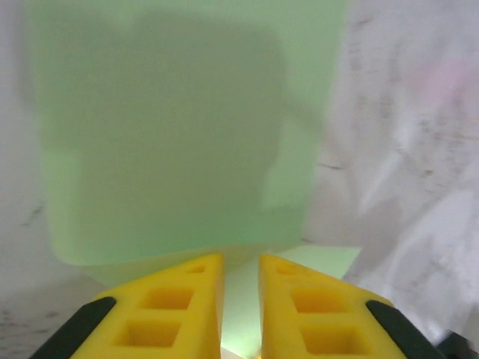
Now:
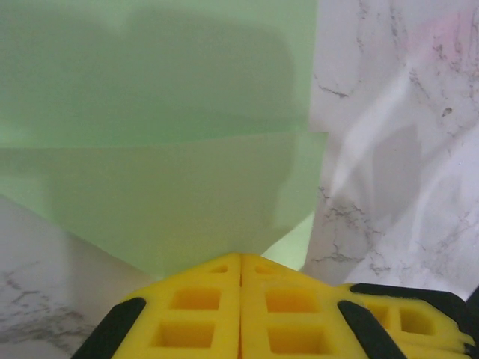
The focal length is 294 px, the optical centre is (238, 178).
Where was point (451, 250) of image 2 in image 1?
[421, 291]
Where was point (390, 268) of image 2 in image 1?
hidden
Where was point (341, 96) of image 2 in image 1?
[337, 169]
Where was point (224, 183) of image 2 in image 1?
[237, 243]
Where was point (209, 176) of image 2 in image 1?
[227, 238]
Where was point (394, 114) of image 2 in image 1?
[381, 179]
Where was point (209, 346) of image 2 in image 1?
on the gripper
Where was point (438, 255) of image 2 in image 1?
[409, 295]
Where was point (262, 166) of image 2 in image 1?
[267, 228]
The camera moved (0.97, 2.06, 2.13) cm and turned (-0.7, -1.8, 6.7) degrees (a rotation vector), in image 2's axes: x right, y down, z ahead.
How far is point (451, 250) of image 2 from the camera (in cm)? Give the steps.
In image 1: (421, 291)
Lens distortion: small
Without the rotation = (421, 291) rotated by (0.7, 1.8, -6.7) degrees = (445, 266)
Disparity in y = 266 - 250 = 16 px
Pixels from centre = 266 - 178 = 88 px
Depth = (focal length * move down - pixels from centre * move ahead) / disparity = (294 * 2.06 - 88 * 2.13) / 16 = (605.64 - 187.44) / 16 = 418.2 / 16 = 26.1 cm
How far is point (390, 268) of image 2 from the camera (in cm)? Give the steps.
In image 1: hidden, so can't triangulate
Depth: about 18.1 cm
